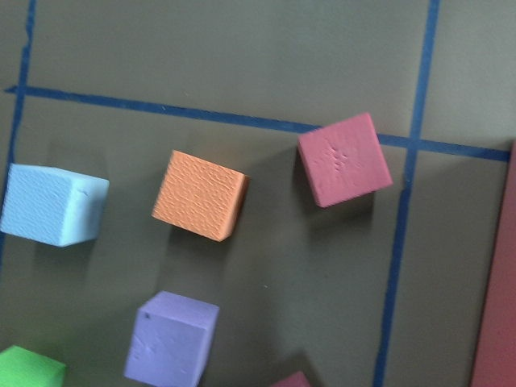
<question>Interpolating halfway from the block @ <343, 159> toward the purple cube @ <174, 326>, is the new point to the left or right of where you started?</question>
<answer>left</answer>
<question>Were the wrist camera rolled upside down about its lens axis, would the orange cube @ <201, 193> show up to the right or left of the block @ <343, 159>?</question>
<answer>right</answer>
